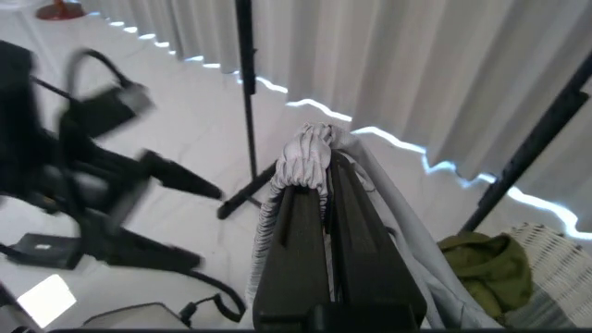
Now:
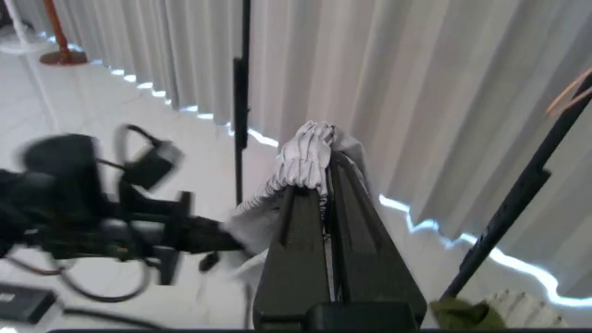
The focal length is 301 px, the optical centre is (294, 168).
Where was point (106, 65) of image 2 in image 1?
[104, 16]
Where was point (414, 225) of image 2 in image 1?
[431, 166]
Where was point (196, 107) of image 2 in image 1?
[201, 57]
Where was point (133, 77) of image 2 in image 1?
[134, 28]
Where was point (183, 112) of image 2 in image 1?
[188, 62]
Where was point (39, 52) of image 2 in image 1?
[34, 6]
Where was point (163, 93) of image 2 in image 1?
[166, 44]
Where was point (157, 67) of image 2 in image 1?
[158, 17]
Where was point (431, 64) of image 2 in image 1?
out of view
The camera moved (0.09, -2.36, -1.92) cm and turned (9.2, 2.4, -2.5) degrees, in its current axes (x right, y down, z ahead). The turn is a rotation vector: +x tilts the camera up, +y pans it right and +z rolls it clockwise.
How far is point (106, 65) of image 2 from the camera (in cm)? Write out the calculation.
Same point in image 1: (104, 16)
Lens distortion: small
With the camera's turn undone = (104, 16) rotated by (-9.2, -2.4, 2.5) degrees = (105, 62)
Disparity in y = 62 − 65 = -3 px, too small to triangulate
Depth by eye ≈ 249.1 cm
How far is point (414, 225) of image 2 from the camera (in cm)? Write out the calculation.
Same point in image 1: (431, 166)
Lens distortion: small
With the camera's turn undone = (431, 166) rotated by (-9.2, -2.4, 2.5) degrees = (417, 220)
Disparity in y = 220 − 225 = -5 px, too small to triangulate
Depth by eye ≈ 137.6 cm
